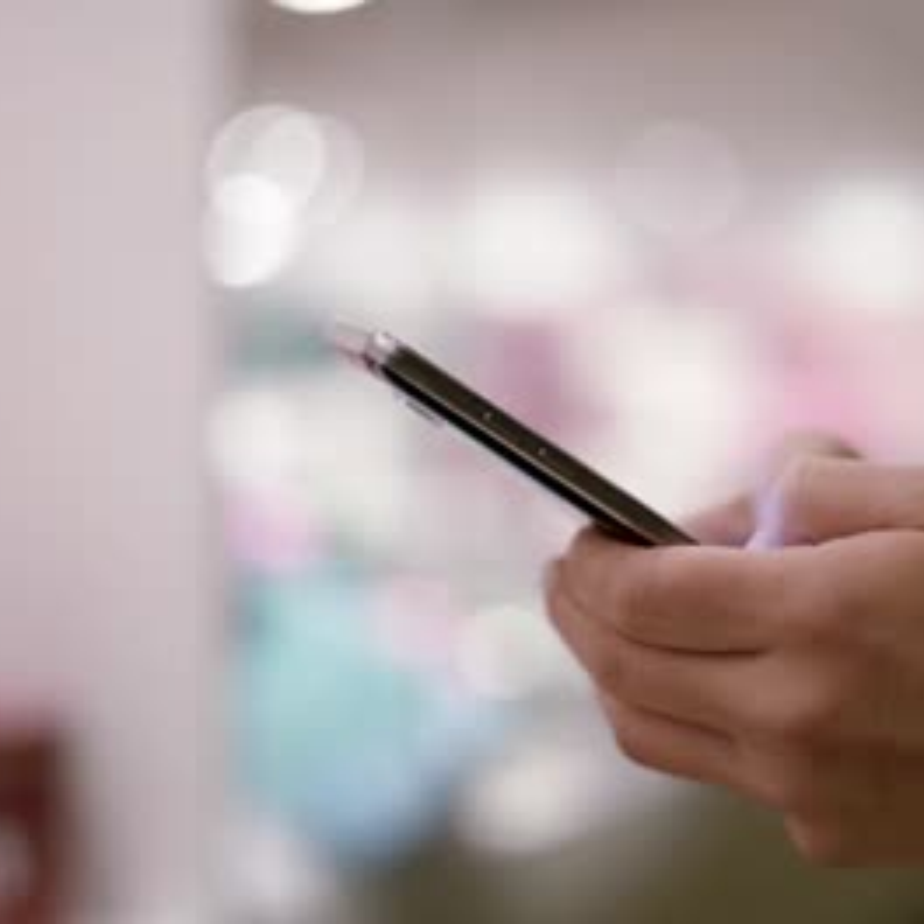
Need depth of the black smartphone at x=502, y=435 from the camera. No need to be exact.
Looks like 723 mm.

Compute the depth of the point at x=918, y=691 in camera coordinates. No need to be exact.
The camera is 682 mm from the point at x=918, y=691.

Along the viewing direction, how far away is the point at x=887, y=593? No need to be exact.
About 680 mm from the camera.

What is the depth value of the point at x=869, y=712? No need to be exact.
The depth is 685 mm.

How far is the black smartphone at x=502, y=435 to the point at x=918, y=691? No need to be exact.
It comes to 110 mm.

Estimate how far from the lens the point at x=628, y=624 is. No need to be exact.
Somewhere near 730 mm.

In three-dimensional space, how far apart are the point at x=869, y=712 and the point at x=887, y=593? No need to be exact.
The distance is about 26 mm.

